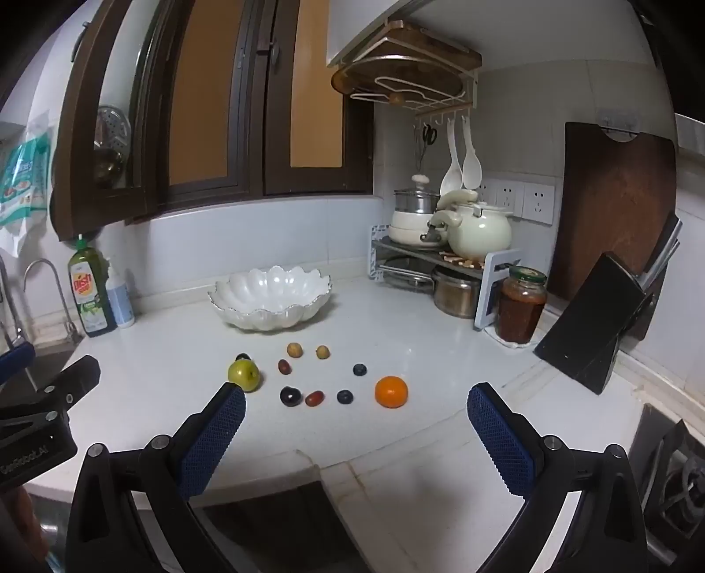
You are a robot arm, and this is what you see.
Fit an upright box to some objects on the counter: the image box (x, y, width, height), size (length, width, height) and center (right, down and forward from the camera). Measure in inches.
1. orange tangerine: [375, 376, 33, 32]; [1.7, 1.0, 1.3]; [2.0, 5.7, 13.4] in
2. dark blueberry: [280, 386, 22, 21]; [1.1, 0.7, 0.8]; [-3.3, 6.0, 13.3] in

